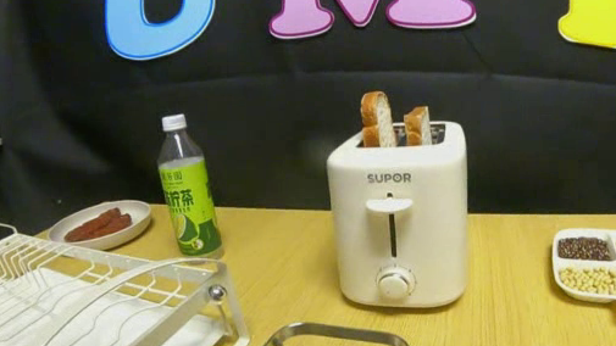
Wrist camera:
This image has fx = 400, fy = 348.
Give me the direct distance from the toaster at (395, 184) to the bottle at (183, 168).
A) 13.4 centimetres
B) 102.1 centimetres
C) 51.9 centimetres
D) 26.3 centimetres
D)

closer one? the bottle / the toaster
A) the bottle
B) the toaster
B)

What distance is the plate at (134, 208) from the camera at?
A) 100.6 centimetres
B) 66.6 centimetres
B)

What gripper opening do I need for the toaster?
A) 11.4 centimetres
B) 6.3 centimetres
A)

